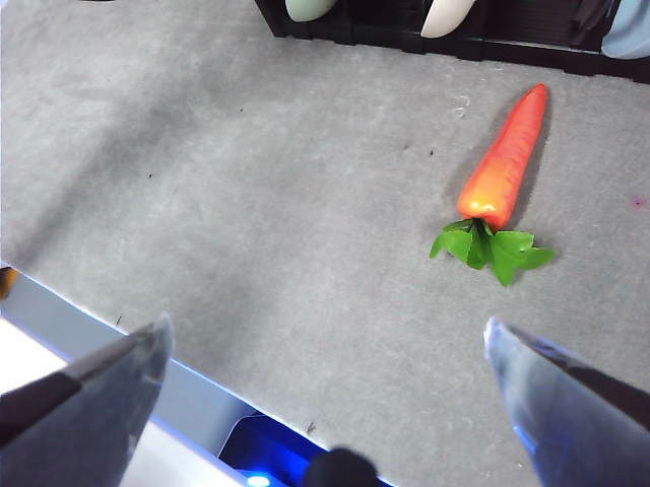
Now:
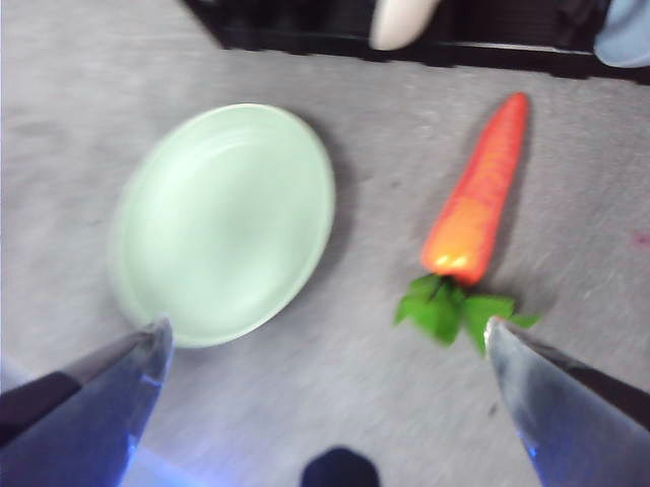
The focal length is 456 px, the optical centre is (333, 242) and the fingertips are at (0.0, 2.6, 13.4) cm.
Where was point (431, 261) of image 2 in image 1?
[466, 205]
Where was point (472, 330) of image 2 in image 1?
[496, 265]
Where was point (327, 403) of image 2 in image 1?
[363, 326]
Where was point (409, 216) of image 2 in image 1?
[443, 179]
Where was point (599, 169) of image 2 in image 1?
[605, 148]
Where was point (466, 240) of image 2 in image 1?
[496, 189]
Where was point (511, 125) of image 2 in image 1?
[534, 106]
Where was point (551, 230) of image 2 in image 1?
[564, 193]
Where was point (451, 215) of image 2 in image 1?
[484, 170]
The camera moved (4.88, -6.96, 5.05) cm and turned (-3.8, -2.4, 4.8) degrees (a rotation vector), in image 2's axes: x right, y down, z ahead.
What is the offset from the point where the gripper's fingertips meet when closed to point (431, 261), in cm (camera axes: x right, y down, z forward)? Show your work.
In image 1: (466, 205)
Lens distortion: small
Corrected for the turn = (466, 205) rotated by (3.8, 2.4, -4.8) degrees = (483, 162)
Disparity in y = 162 - 261 = -99 px
Pixels from centre = 162 - 242 = -80 px
Depth = (focal length * move down - pixels from centre * move ahead) / disparity = (456 * (-6.96) - (-80) * 5.05) / (-99) = (-3173.76 - (-404)) / (-99) = -2769.76 / (-99) = 28.0 cm
Right of the camera = (x - centre x) * depth / focal length = (431 - 333) * 28.0 / 456 = 6.0 cm
Down from the camera = (y - centre y) * depth / focal length = (261 - 242) * 28.0 / 456 = 1.2 cm
Offset = (right, down, depth) - fingertips = (6.0, 1.2, 28.0) - (0.0, 2.6, 13.4) = (6.0, -1.4, 14.6) cm
Between the fingers? no
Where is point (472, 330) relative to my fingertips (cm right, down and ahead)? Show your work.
In image 1: (496, 265)
Lens distortion: small
Corrected for the turn = (496, 265) rotated by (3.8, 2.4, -4.8) degrees = (518, 220)
Disparity in y = 220 - 330 = -110 px
Pixels from centre = 220 - 242 = -22 px
Depth = (focal length * move down - pixels from centre * move ahead) / disparity = (456 * (-6.96) - (-22) * 5.05) / (-110) = (-3173.76 - (-111.1)) / (-110) = -3062.66 / (-110) = 27.8 cm
Right of the camera = (x - centre x) * depth / focal length = (472 - 333) * 27.8 / 456 = 8.5 cm
Down from the camera = (y - centre y) * depth / focal length = (330 - 242) * 27.8 / 456 = 5.4 cm
Offset = (right, down, depth) - fingertips = (8.5, 5.4, 27.8) - (0.0, 2.6, 13.4) = (8.5, 2.8, 14.4) cm
Between the fingers? no
